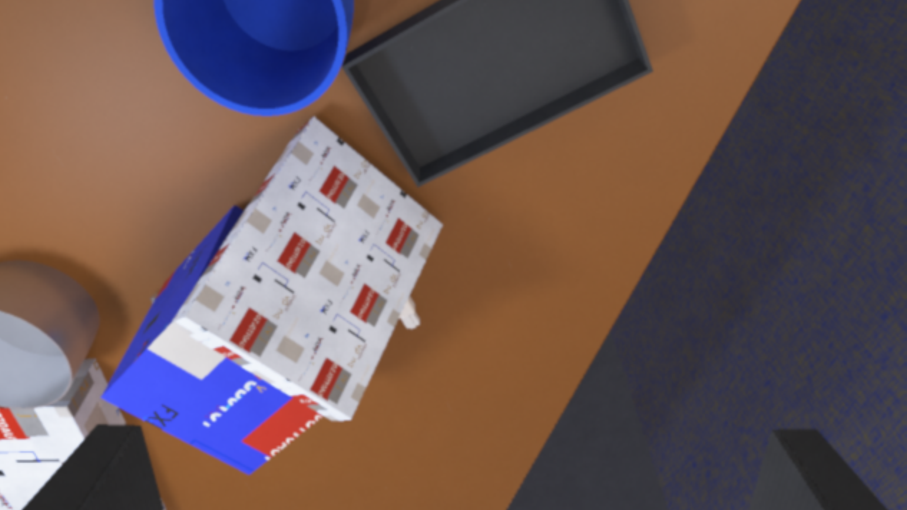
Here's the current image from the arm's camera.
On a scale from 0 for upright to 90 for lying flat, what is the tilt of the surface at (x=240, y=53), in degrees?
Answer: 5
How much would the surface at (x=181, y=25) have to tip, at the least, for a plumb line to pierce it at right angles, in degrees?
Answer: 89
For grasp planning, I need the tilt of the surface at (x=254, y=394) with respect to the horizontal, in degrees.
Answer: 0
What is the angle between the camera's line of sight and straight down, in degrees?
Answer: 34
